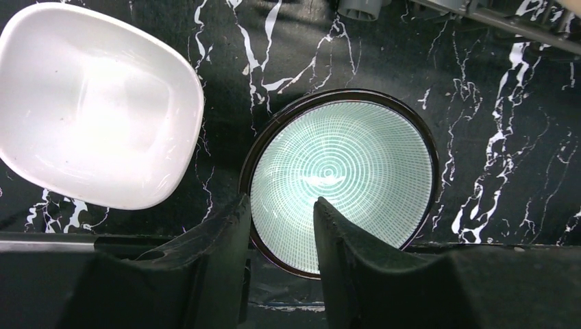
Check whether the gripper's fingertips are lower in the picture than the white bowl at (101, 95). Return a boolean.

true

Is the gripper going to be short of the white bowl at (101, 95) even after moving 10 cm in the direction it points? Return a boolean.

false

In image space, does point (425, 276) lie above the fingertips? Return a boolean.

false

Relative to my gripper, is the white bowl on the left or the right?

left

